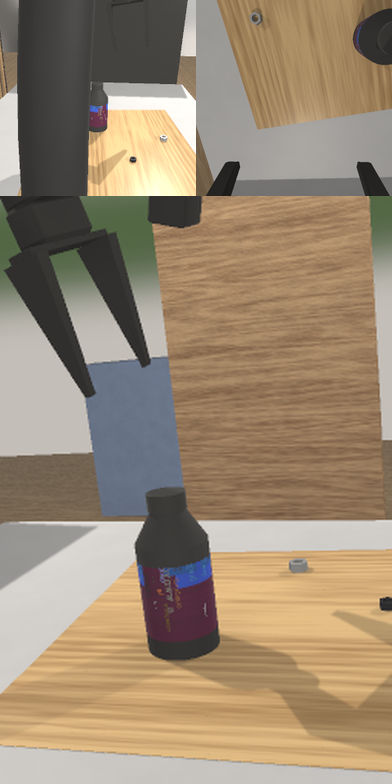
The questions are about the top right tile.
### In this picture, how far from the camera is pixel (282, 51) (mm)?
Around 312 mm.

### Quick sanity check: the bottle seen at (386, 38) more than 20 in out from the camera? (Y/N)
N

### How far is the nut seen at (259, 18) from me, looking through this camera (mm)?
Approximately 296 mm.

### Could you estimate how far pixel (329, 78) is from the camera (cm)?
It's about 31.0 cm away.

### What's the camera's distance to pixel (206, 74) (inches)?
The camera is 13.8 in from pixel (206, 74).

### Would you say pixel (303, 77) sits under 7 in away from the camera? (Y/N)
N

